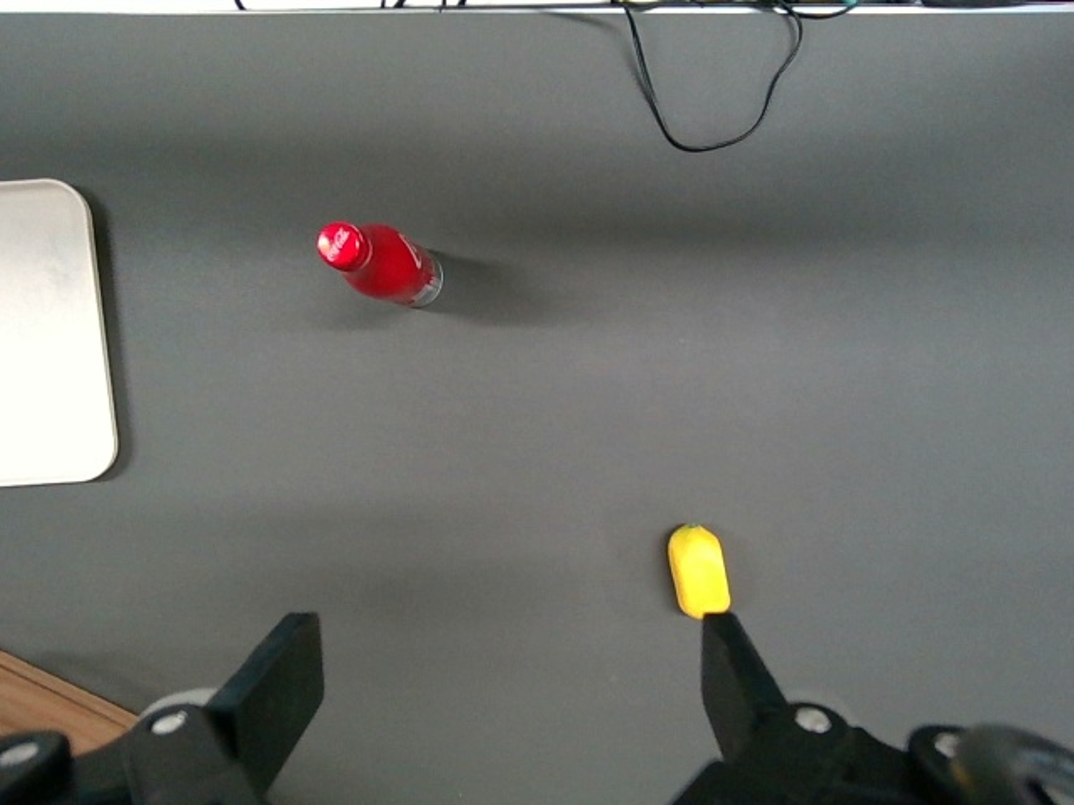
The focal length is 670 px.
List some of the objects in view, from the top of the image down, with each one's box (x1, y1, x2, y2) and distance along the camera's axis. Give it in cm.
1. red bottle: [317, 221, 443, 307], 43.3 cm
2. yellow plastic object: [668, 525, 732, 619], 58.1 cm

